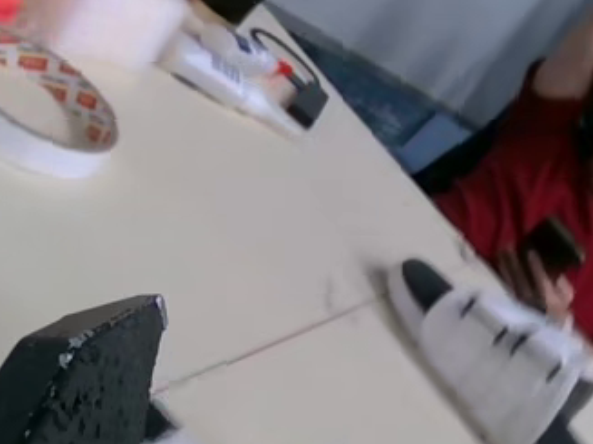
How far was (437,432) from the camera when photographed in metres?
0.405

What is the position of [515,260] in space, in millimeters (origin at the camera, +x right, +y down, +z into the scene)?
(305, 53, 974)

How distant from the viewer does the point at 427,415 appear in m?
0.411

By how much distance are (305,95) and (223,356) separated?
1.280 ft

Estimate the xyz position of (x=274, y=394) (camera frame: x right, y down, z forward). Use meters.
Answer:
(-0.010, 0.079, 0.324)

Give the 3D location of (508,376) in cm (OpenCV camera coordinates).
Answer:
(13.3, 9.6, 43.4)

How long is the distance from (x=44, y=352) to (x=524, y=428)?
16.02 inches

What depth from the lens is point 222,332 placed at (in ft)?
1.087

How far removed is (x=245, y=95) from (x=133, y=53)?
10.6 cm

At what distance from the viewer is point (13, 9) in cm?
38.1

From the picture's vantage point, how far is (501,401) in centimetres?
43.4

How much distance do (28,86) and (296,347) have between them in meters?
0.186

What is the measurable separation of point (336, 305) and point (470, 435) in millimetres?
117

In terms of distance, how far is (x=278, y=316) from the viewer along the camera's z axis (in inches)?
14.84

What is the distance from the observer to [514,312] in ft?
1.488

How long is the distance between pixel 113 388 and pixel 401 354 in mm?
377

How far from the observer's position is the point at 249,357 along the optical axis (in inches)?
13.04

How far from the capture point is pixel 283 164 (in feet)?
1.753
